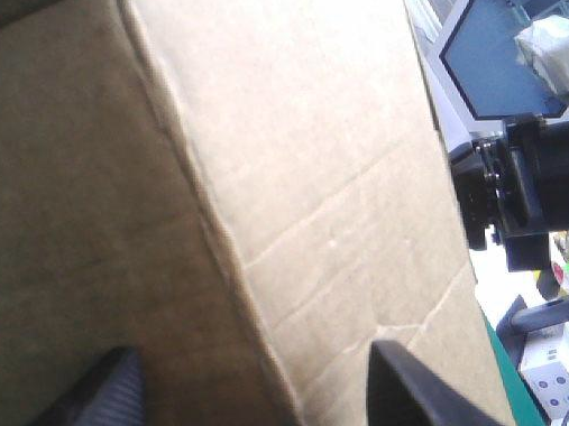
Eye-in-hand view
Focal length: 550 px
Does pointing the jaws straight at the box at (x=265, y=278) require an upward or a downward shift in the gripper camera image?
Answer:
up
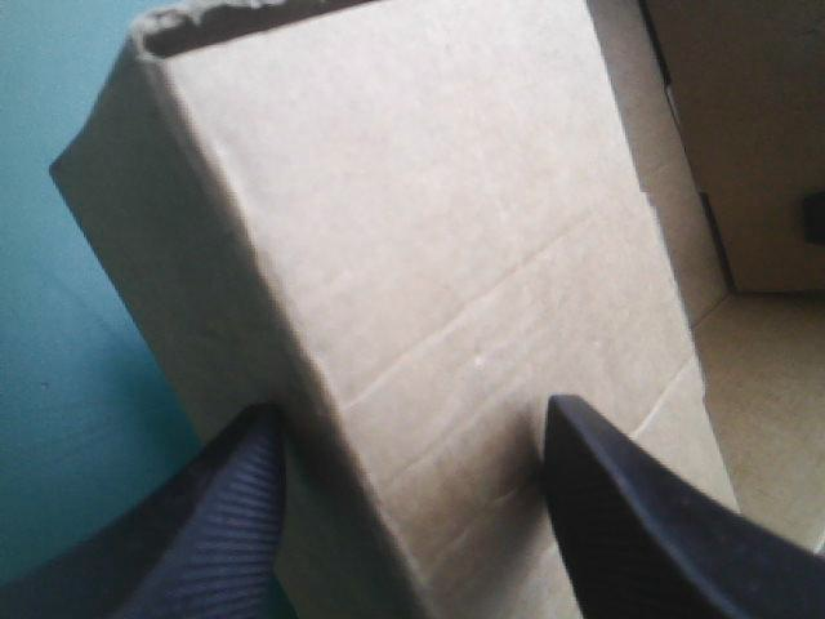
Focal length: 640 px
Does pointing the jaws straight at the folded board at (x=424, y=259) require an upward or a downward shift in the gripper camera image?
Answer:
up
